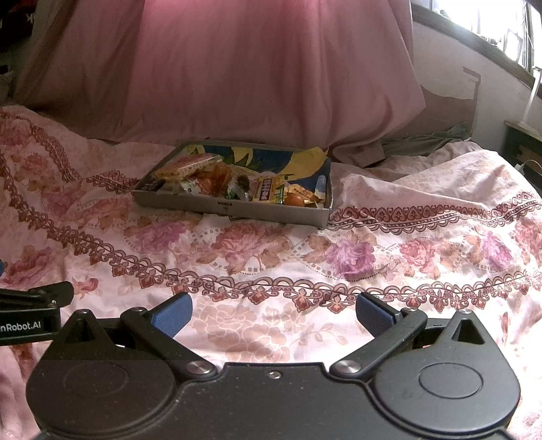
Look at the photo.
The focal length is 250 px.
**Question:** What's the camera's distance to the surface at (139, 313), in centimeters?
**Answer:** 8.2 cm

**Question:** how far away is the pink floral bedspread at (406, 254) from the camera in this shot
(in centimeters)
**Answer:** 36.9 cm

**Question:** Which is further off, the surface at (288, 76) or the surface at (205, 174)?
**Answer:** the surface at (288, 76)

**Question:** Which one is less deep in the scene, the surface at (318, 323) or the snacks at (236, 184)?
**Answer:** the surface at (318, 323)

